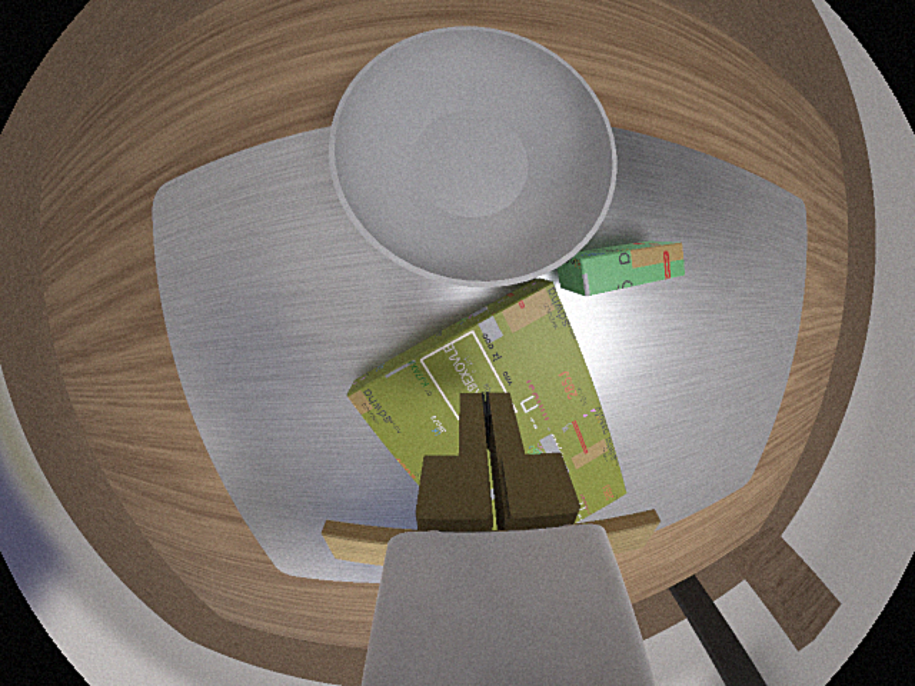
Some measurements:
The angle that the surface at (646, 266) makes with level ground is 0°.
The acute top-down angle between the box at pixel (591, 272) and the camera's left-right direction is 13°.
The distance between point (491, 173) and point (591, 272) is 77mm.
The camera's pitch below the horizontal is 72°.
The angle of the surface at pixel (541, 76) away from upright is 31°.
